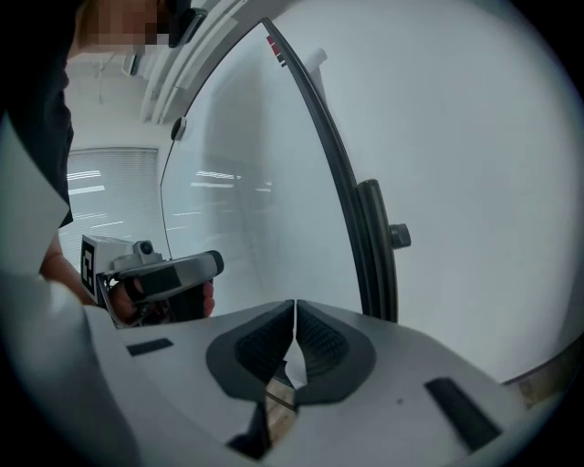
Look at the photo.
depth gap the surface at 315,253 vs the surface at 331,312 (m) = 0.088
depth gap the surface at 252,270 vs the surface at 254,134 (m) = 0.054
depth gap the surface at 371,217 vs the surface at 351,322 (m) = 0.054
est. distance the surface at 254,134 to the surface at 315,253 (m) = 0.208
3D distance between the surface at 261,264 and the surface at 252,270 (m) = 0.033
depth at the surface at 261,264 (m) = 0.229
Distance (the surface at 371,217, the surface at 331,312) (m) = 0.090
